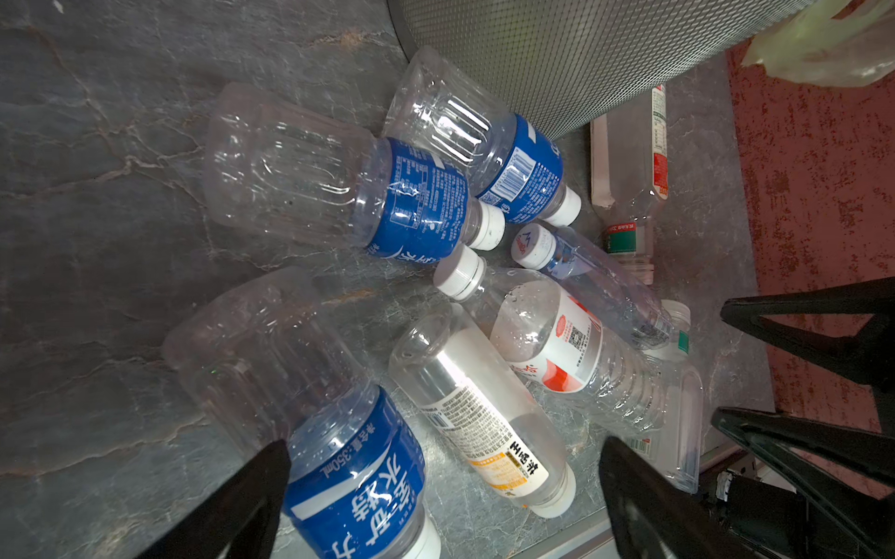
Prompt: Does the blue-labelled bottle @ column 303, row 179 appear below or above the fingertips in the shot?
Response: above

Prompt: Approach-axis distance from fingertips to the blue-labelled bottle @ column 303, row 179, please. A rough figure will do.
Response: around 0.08 meters

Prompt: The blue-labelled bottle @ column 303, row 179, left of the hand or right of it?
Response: left

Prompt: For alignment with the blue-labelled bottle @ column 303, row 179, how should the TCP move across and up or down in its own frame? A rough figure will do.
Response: 0.06 meters to the left, then 0.06 meters up

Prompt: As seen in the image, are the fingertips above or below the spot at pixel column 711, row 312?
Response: below

